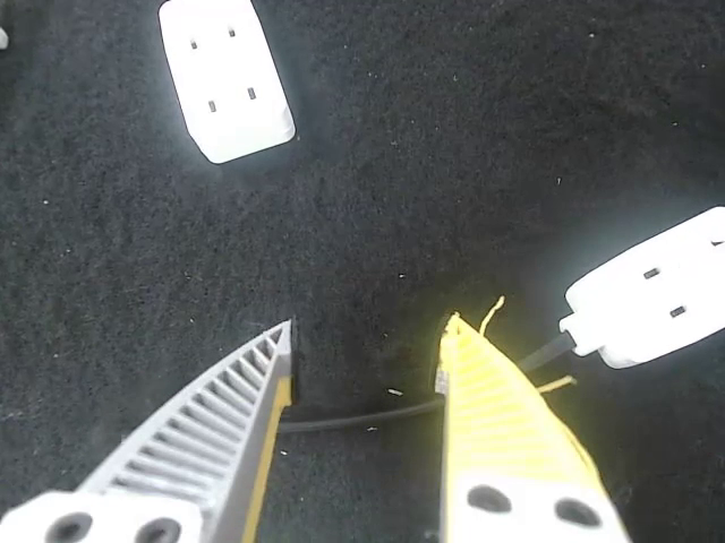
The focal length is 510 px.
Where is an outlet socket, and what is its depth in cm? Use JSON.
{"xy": [228, 78], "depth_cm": 14.9}
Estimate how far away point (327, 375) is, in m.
0.153
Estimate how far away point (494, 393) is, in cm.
10.4
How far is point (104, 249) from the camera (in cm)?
16.1
